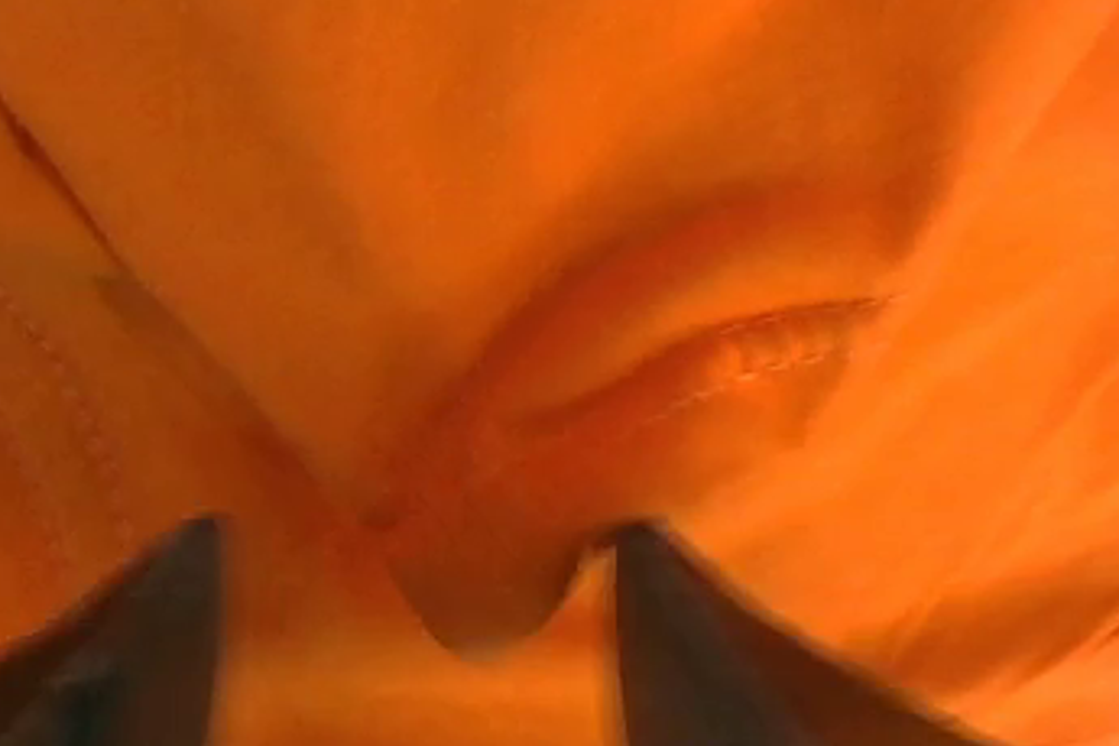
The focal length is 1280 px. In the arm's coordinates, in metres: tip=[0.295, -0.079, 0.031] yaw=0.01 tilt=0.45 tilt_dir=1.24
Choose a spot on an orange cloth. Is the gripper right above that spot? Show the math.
Orange cloth: at (426, 85)
Where the gripper would land: (413, 540)
Offset right in the picture ≈ 0.002 m
Offset up in the picture ≈ 0.053 m
Picture right, in the arm's axes = (cos(yaw), sin(yaw)) = (cos(0.01), sin(0.01)) = (1.000, 0.010)
Picture up, in the arm's axes = (-sin(yaw), cos(yaw)) = (-0.010, 1.000)
Move = offset right * picture right + offset up * picture up = 0.002 * (1.000, 0.010) + 0.053 * (-0.010, 1.000) = (0.001, 0.053) m
New position = tip + move = (0.295, -0.079) + (0.001, 0.053) = (0.296, -0.026) m
Distance to move = sqrt(0.001^2 + 0.053^2) = 0.053 m
Lined up (within 0.02 m)? 0.053 >= 0.02, so no
